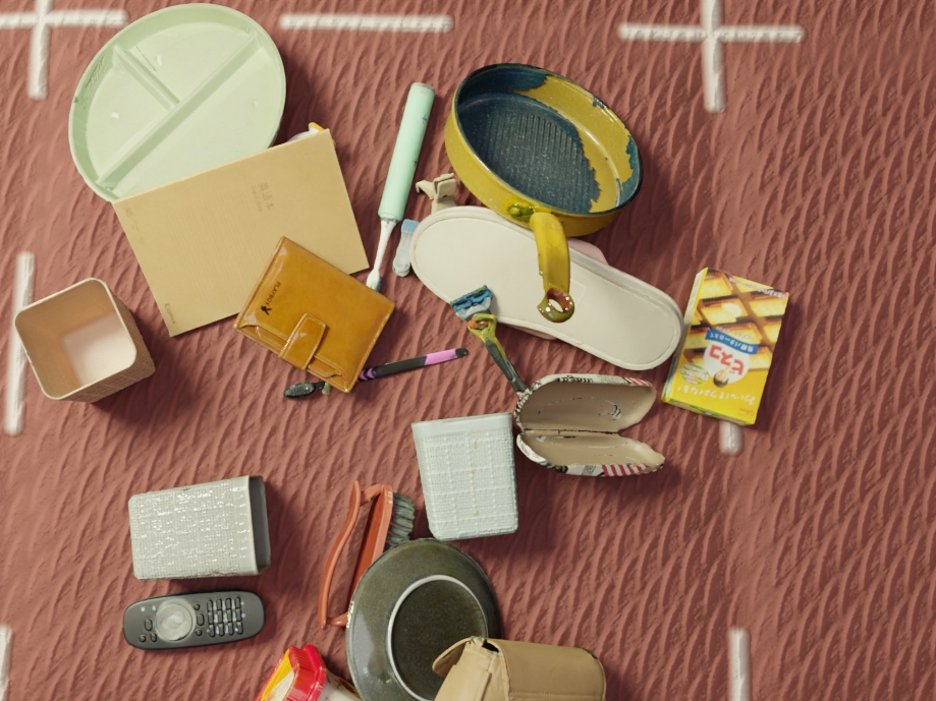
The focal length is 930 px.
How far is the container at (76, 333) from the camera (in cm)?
88.0
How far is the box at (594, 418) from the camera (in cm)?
87.1
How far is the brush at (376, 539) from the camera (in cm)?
88.4
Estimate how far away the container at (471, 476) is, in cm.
88.4
